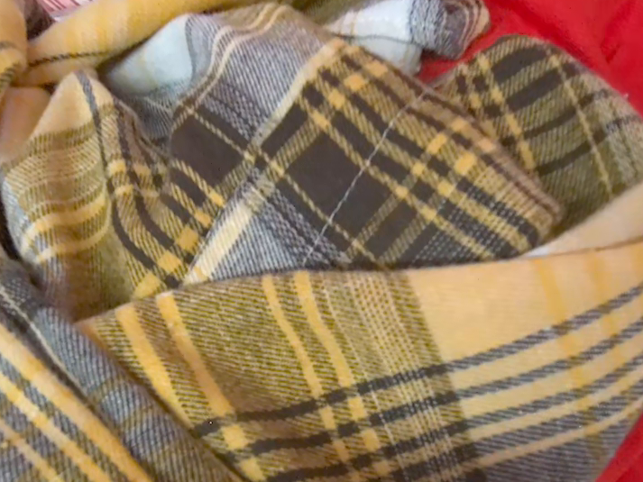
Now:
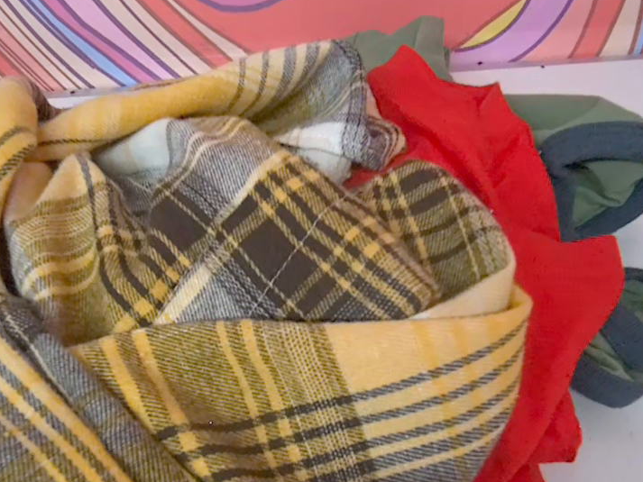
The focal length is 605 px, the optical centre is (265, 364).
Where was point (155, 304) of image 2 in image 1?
[184, 258]
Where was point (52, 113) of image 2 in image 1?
[47, 24]
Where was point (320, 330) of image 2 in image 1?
[401, 280]
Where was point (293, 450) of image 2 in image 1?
[370, 437]
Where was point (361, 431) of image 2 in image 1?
[458, 409]
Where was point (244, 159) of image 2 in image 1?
[287, 56]
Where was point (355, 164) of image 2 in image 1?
[427, 52]
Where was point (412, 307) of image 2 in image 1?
[526, 239]
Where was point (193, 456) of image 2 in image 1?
[242, 456]
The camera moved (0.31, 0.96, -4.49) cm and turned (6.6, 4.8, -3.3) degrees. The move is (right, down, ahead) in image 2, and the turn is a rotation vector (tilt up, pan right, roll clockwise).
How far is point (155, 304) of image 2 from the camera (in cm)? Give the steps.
Match in image 1: (184, 258)
Lens distortion: small, but non-square pixels can throw off triangulation
Depth ≈ 21.3 cm
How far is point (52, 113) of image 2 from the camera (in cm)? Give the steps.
Match in image 1: (47, 24)
Lens distortion: small, but non-square pixels can throw off triangulation
Depth ≈ 27.1 cm
